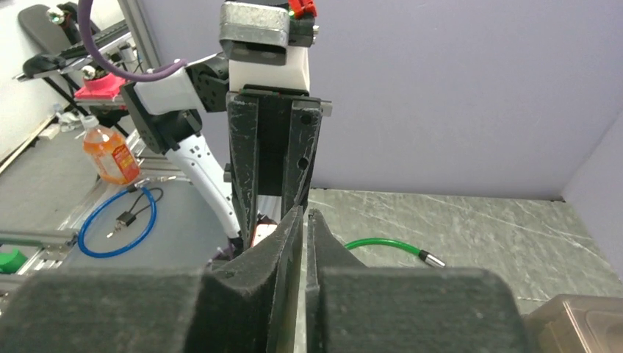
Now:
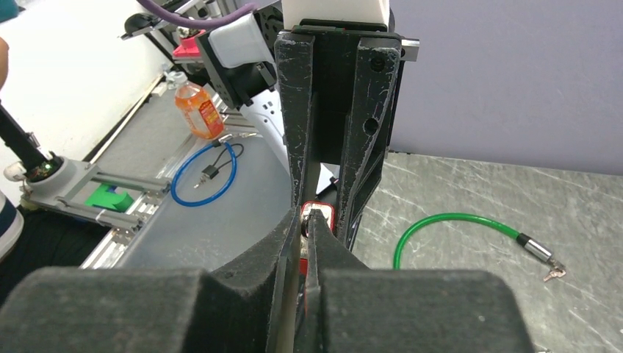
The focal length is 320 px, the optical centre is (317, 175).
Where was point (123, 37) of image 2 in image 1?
[19, 79]
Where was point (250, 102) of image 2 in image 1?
[177, 147]
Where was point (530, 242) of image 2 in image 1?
[428, 256]
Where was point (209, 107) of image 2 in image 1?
[124, 152]
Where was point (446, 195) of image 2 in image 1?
[360, 223]
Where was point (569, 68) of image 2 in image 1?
[441, 116]
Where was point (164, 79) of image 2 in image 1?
[57, 120]
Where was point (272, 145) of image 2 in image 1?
[199, 186]
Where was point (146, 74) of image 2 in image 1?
[33, 115]
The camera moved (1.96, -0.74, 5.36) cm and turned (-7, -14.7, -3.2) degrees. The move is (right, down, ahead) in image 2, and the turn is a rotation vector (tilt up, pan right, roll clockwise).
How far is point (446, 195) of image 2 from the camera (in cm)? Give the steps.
In image 1: (360, 223)
Lens distortion: small
With the camera's turn undone = (360, 223) rotated by (7, 14.7, 3.2) degrees = (446, 190)
Parallax in y = 190 - 195 = -5 px, too small to triangulate
Estimated depth ≈ 68.9 cm
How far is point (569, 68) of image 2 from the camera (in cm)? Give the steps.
In image 1: (441, 116)
Lens distortion: small
With the camera's turn undone = (441, 116) rotated by (7, 14.7, 3.2) degrees = (560, 73)
Parallax in x = 560 - 569 = -9 px, too small to triangulate
Estimated depth ≈ 56.3 cm
